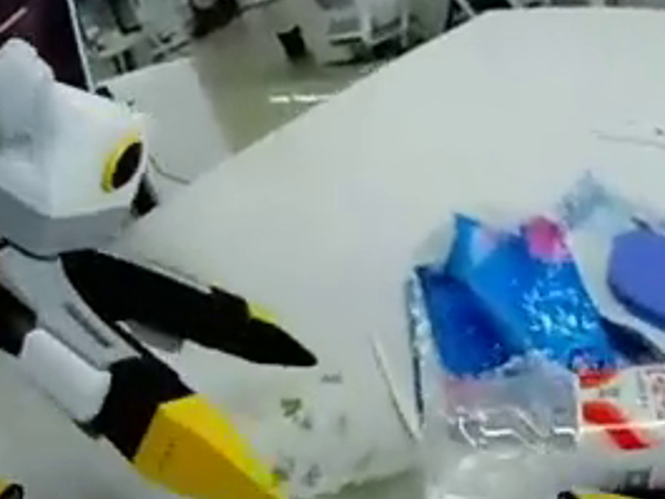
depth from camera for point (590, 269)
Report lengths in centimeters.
about 30.8 centimeters
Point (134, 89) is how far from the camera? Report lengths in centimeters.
about 189.6 centimeters
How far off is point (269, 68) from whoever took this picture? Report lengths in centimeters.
about 512.7 centimeters
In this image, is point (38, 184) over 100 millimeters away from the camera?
yes
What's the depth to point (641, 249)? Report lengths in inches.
about 11.9 inches
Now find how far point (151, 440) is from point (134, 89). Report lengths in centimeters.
about 200.7 centimeters
